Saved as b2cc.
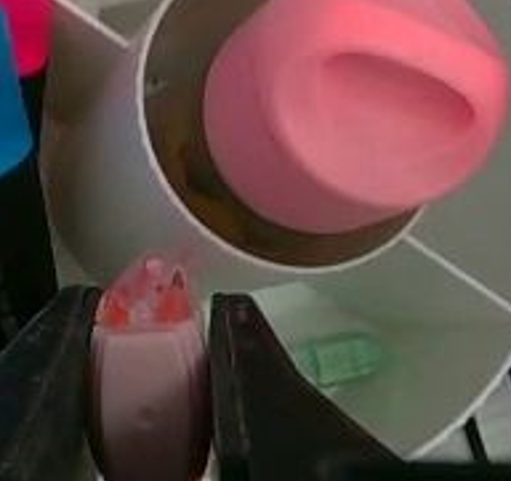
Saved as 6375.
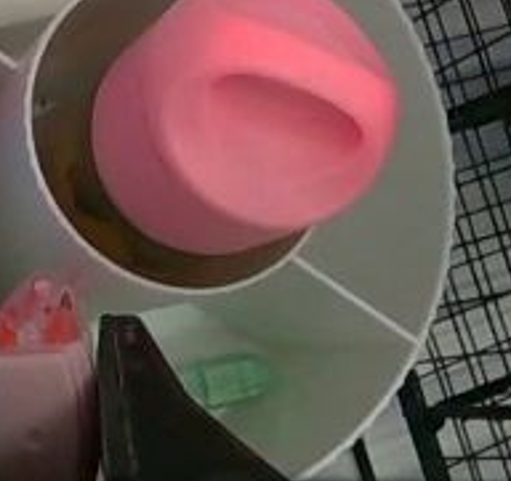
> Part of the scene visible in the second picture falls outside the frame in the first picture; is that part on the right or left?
right
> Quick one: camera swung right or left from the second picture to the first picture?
left
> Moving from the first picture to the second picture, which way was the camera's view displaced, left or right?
right
